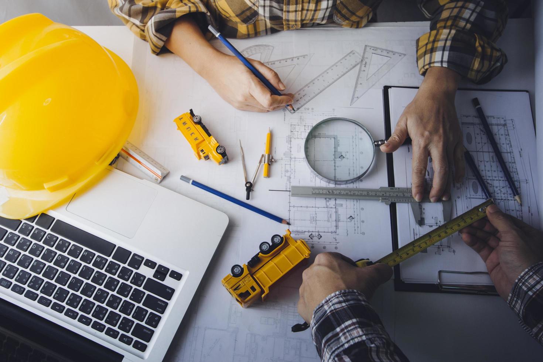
I'd like the distance from the camera to the black pencil @ 496,150.
54.8 centimeters
I'd like the distance from the camera to the yellow tape measure @ 432,236.
50.5 centimeters
I'd like the distance from the camera to the yellow toy truck @ 265,269.
48.2 centimeters
I'd like the distance from the camera to the blue pencil @ 233,200.
53.9 centimeters
